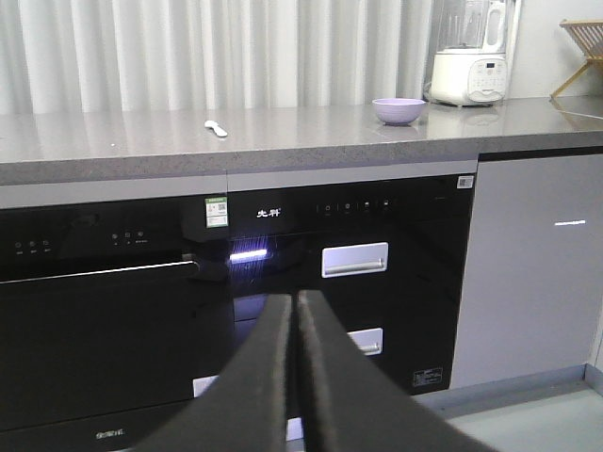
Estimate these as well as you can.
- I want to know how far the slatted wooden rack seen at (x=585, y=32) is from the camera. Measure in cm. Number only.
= 159.1
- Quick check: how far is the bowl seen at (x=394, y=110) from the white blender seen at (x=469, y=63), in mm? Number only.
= 431
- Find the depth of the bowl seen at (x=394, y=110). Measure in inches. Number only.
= 46.7
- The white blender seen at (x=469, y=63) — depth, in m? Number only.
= 1.442
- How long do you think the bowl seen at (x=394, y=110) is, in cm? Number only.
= 11.9
